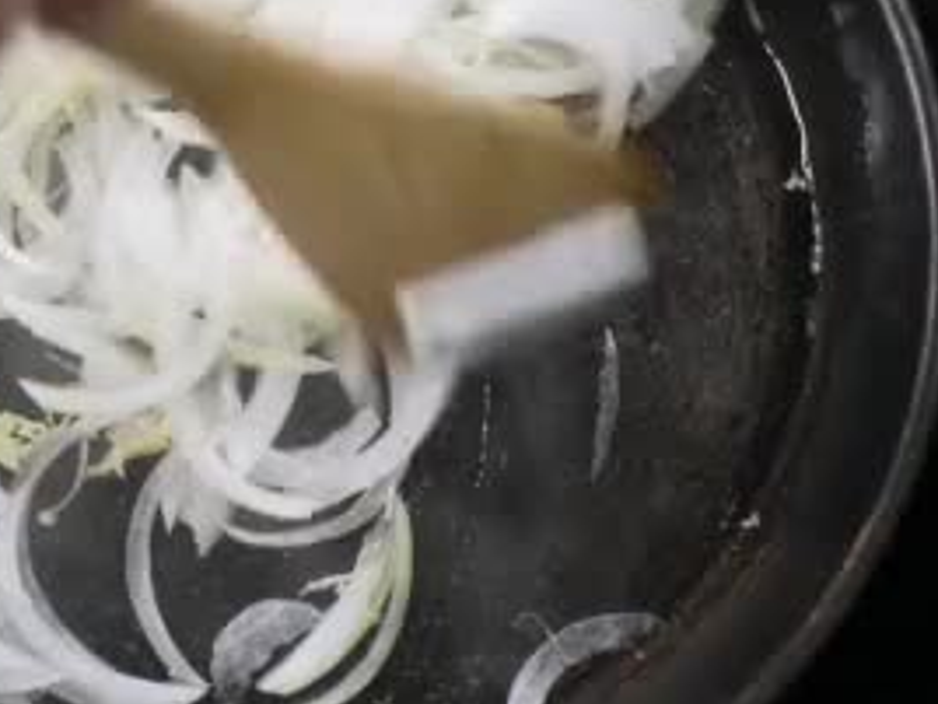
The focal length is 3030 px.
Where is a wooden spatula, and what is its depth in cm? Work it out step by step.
Location: (411, 183)
Edges: (103, 43), (628, 288)
Apparent size = sqrt((628 - 103)**2 + (288 - 43)**2) = 579 px
Actual size ~ 11.3 cm
Distance = focal length * actual size / apparent size = 3030 * 11.3 / 579 = 59.1 cm
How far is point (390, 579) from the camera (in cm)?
71.6
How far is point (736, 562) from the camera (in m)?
0.718
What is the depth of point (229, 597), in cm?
72.2
